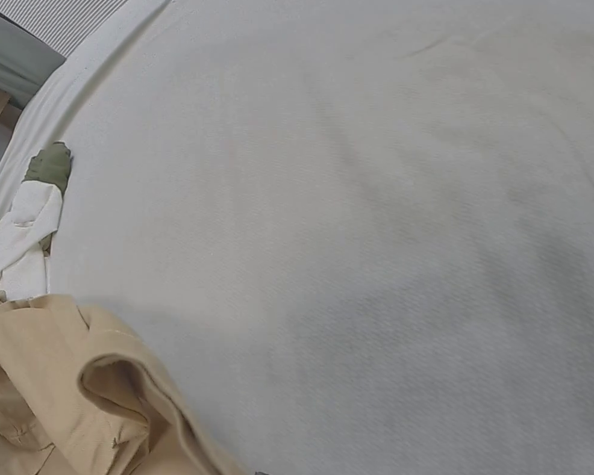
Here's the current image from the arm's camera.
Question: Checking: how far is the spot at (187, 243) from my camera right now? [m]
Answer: 0.180 metres.

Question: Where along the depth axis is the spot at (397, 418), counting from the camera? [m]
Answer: 0.096 metres.

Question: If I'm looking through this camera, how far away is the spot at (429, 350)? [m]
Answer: 0.104 metres.

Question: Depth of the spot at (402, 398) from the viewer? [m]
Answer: 0.099 metres.

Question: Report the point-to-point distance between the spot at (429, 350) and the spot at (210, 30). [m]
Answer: 0.353 metres.

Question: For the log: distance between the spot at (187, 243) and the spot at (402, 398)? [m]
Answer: 0.142 metres.

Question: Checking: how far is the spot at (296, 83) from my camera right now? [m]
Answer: 0.197 metres.

